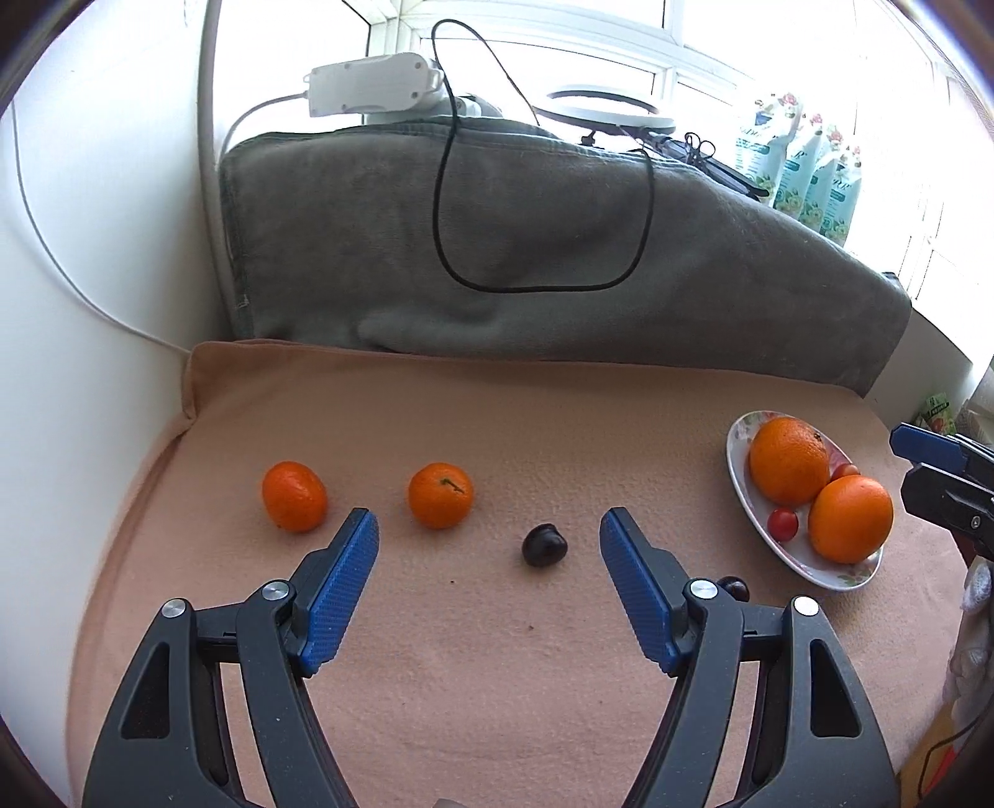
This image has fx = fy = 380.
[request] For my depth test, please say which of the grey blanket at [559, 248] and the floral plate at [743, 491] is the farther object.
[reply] My answer is the grey blanket.
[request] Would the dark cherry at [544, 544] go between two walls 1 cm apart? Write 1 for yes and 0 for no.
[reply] 0
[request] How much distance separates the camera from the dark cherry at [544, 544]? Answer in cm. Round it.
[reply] Estimated at 19 cm.
